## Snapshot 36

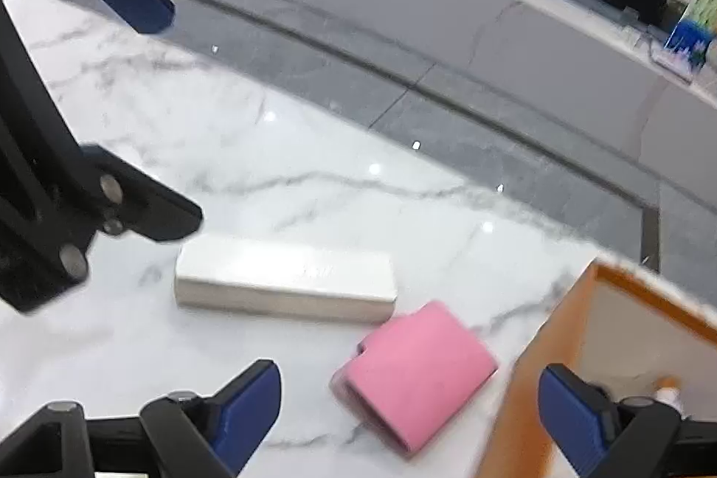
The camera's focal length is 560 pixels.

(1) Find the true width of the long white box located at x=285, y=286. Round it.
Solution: 2 in
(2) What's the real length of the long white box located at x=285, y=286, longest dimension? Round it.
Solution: 6 in
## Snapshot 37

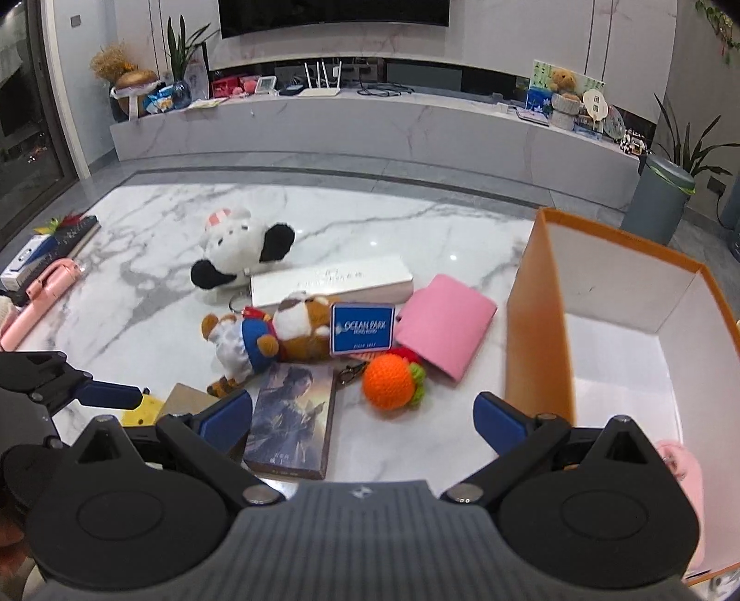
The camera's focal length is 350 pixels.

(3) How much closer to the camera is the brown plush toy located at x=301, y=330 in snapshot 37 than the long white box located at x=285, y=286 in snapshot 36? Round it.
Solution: 4 in
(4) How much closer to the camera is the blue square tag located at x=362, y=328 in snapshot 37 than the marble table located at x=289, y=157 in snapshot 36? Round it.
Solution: 9 in
